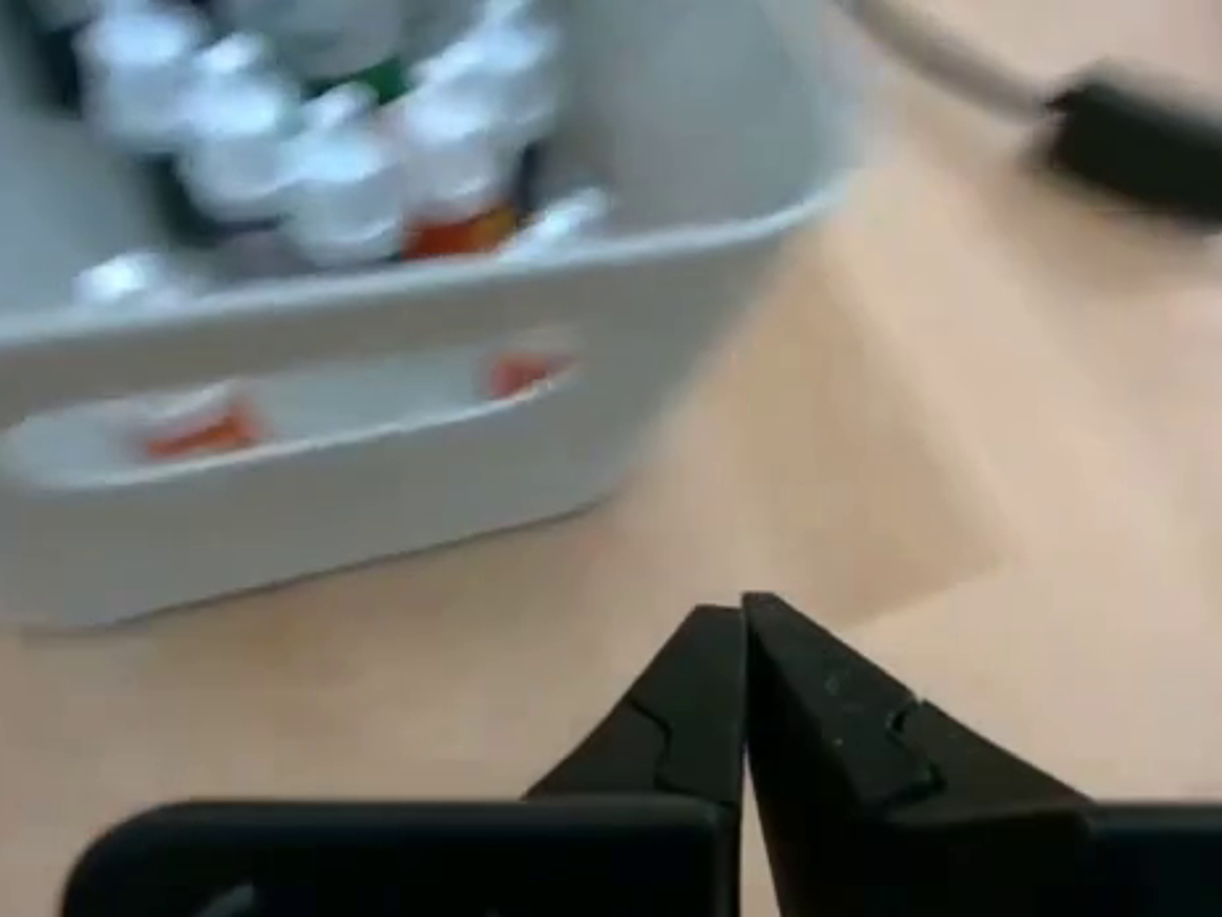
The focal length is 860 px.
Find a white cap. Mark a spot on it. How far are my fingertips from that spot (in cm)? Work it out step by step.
Where the fingertips would meet: pixel (744, 624), depth ~ 10.9 cm
White cap: pixel (346, 225), depth ~ 14.4 cm
Ahead = object depth - fingertip depth = 14.4 - 10.9 = 3.5 cm
Right of the fingertips ~ -6.4 cm
Down from the fingertips ~ -6.1 cm
Distance = sqrt(ahead**2 + right**2 + down**2) = sqrt(3.5**2 + (-6.4)**2 + (-6.1)**2) = 9.5 cm
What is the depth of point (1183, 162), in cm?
22.1
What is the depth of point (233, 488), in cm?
10.8
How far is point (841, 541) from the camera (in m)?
0.174
